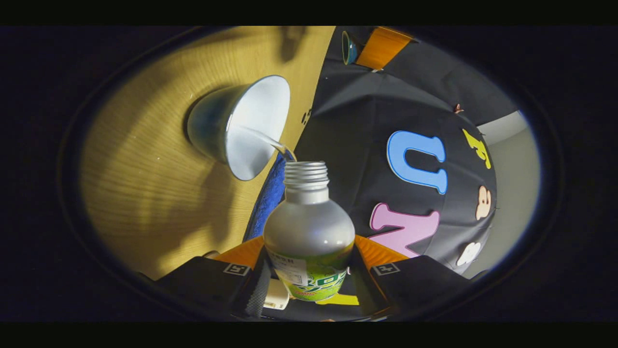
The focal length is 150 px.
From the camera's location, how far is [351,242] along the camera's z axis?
99 mm

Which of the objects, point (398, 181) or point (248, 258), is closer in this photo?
point (248, 258)

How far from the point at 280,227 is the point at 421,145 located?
662 mm

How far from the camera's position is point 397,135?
1.563 ft

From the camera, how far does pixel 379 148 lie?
0.495 meters

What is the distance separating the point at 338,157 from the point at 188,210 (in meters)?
0.492

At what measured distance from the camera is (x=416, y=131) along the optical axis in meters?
0.451

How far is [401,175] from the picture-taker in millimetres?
456

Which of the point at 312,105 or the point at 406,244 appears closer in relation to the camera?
the point at 406,244

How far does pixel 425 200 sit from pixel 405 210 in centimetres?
11.6

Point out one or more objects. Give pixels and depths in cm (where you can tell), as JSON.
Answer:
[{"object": "bottle", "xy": [309, 227], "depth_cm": 8.7}, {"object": "teacup", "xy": [241, 125]}, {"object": "stream", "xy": [263, 137]}, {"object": "tabletop", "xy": [145, 194]}, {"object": "lid", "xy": [348, 47]}]

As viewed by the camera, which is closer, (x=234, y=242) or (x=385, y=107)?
(x=234, y=242)

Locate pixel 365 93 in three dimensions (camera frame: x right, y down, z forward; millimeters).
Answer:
(243, -457, 466)

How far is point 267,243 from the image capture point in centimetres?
9.6

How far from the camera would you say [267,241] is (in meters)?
0.095

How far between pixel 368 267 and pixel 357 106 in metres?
0.655

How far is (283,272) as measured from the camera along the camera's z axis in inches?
3.74

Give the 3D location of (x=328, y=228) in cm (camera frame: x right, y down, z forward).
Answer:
(1.2, 3.1, 8.9)
